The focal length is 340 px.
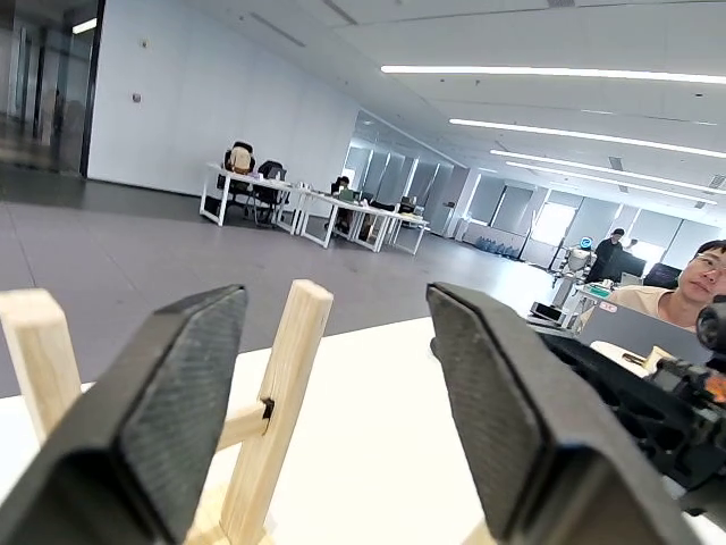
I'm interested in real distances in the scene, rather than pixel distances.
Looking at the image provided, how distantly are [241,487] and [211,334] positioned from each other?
22.6 cm

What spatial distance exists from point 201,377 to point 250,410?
16.3 cm

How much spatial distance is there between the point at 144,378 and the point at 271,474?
0.700ft

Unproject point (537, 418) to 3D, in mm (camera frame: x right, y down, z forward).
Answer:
(32, 24, 61)

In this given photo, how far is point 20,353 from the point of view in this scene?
0.410 ft

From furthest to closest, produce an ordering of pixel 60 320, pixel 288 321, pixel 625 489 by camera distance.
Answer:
pixel 288 321
pixel 60 320
pixel 625 489

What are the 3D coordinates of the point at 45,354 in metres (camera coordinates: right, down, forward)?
(-0.118, 0.027, 0.130)

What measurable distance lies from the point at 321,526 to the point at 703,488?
271 mm

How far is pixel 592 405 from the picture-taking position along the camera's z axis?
6.2 cm

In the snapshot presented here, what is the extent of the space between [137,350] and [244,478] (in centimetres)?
22.5

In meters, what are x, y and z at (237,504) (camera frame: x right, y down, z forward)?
(-0.088, 0.163, 0.256)

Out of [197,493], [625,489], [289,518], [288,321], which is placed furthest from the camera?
[289,518]

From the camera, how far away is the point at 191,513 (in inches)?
2.97

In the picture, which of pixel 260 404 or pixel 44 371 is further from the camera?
pixel 260 404

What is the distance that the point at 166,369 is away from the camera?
0.215 feet

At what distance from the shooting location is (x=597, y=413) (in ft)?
0.201

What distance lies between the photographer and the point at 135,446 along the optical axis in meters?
0.060

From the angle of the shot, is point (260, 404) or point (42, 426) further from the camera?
point (260, 404)

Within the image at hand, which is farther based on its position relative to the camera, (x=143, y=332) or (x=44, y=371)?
(x=44, y=371)

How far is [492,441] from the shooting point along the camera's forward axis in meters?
0.068

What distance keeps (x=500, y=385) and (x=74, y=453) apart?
7.3 centimetres

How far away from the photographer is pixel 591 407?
6.2 cm

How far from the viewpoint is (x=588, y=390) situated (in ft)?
0.209
